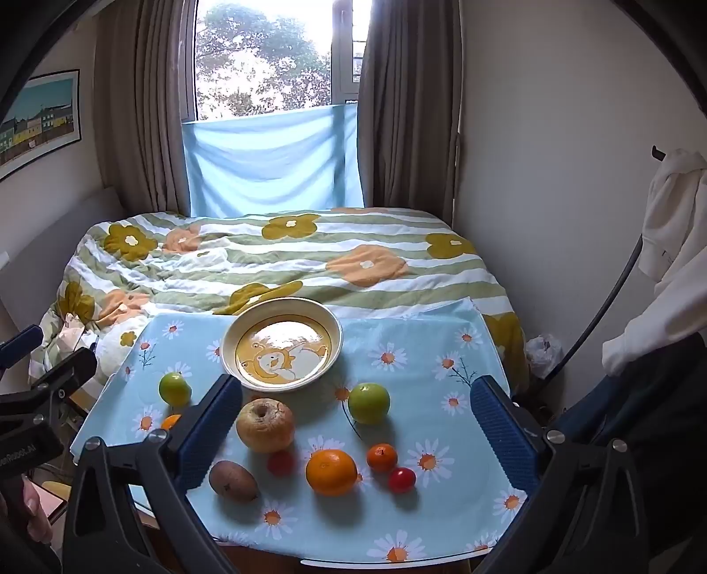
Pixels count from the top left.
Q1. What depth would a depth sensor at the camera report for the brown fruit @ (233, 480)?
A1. 23.2 centimetres

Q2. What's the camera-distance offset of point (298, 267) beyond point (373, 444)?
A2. 64.1 centimetres

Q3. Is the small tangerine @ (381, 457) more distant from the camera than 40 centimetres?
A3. no

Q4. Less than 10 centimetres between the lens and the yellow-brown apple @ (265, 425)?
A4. no

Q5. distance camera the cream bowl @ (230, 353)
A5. 39.9 centimetres

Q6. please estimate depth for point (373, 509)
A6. 24.2 centimetres

